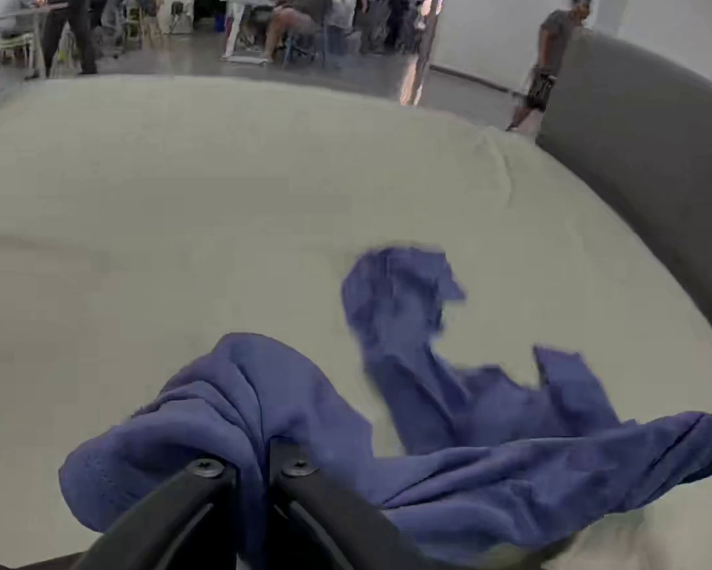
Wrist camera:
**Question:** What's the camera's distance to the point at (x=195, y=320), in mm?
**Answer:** Around 317 millimetres.

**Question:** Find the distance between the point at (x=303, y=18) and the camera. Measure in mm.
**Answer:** Around 3207 millimetres.

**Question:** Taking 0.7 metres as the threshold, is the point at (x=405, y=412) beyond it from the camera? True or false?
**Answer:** False.

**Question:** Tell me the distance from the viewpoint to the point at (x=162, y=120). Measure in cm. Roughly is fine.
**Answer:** Around 66 centimetres.

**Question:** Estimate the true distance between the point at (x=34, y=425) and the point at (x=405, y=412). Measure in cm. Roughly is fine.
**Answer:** Around 30 centimetres.

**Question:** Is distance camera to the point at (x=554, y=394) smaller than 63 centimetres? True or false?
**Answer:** True.

